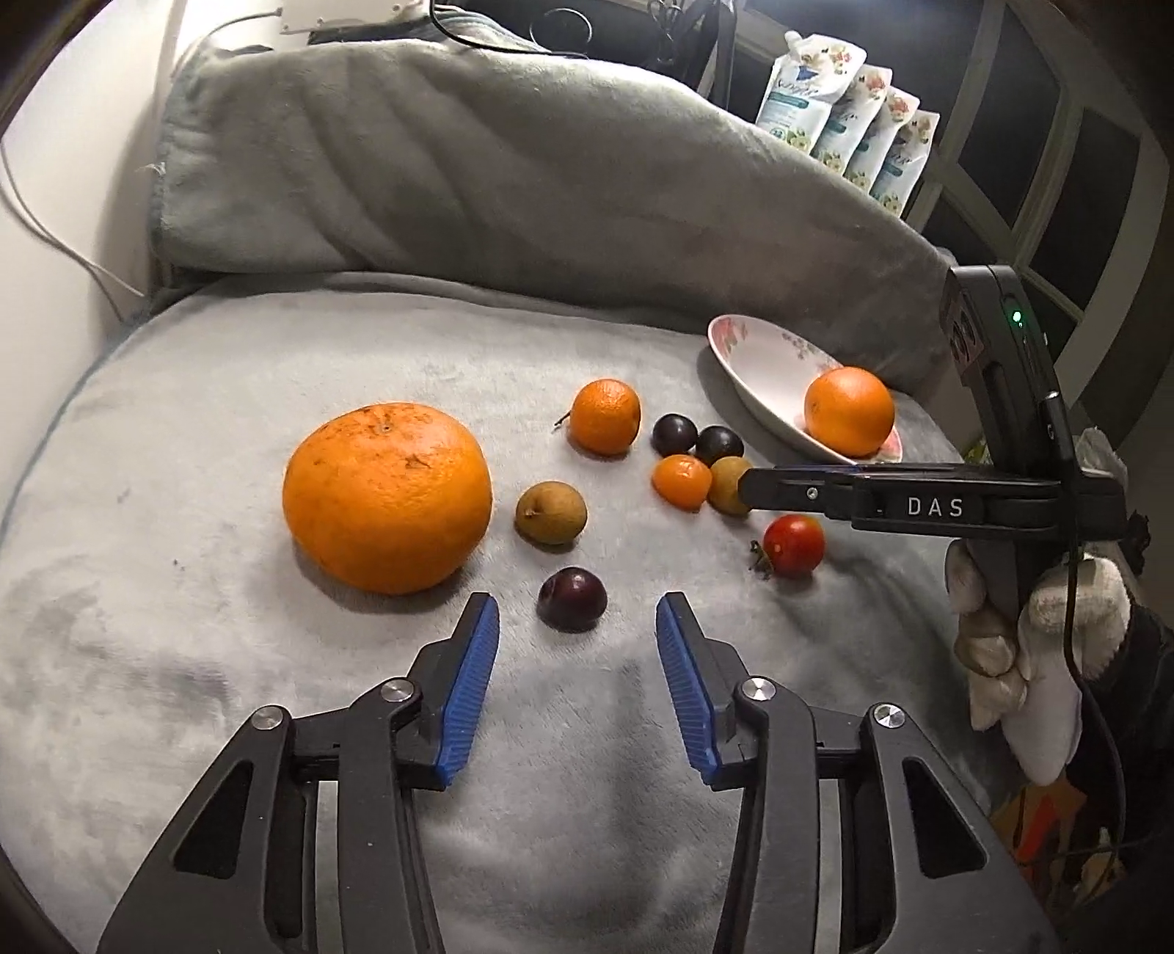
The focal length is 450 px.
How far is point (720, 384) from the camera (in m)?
0.313
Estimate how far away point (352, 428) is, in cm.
12.9
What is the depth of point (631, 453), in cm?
23.3
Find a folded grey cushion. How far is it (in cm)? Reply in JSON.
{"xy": [513, 169], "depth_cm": 23.8}
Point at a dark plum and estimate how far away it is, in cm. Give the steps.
Pixel: (573, 599)
Edge pixels: (544, 582), (599, 619)
Apparent span = sqrt((599 - 544)^2 + (619 - 582)^2) = 66 px
Physical span ≈ 2.3 cm
Depth = focal length * physical span / apparent span = 450 * 2.3 / 66 = 15.7 cm
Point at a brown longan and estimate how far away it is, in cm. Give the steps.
Pixel: (551, 511)
Edge pixels: (514, 514), (588, 514)
Apparent span = 588 - 514 = 74 px
Physical span ≈ 2.9 cm
Depth = focal length * physical span / apparent span = 450 * 2.9 / 74 = 17.6 cm
